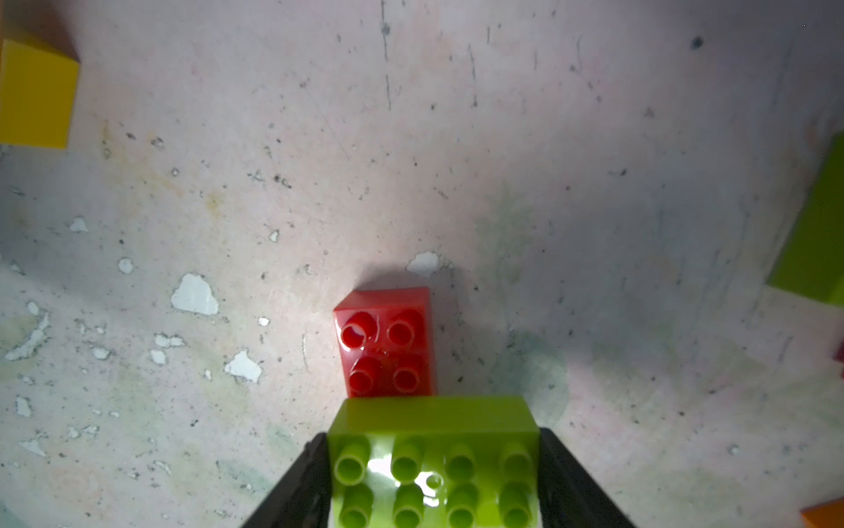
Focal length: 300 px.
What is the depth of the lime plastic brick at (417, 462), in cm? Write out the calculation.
Real size ≈ 5.4 cm
Opposite edges: (331, 462), (536, 462)
Size in the image = 536 - 331 = 205 px
Depth = focal length × real size / size in the image = 300 × 5.4 / 205 = 7.9 cm
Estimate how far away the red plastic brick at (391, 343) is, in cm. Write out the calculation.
Real size ≈ 3.0 cm
Opposite edges: (340, 346), (432, 341)
Size in the image = √((432 - 340)² + (346 - 341)²) = 92 px
Depth = focal length × real size / size in the image = 300 × 3.0 / 92 = 9.8 cm
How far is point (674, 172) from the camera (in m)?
0.10
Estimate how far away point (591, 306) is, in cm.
11.3
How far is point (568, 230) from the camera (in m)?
0.11
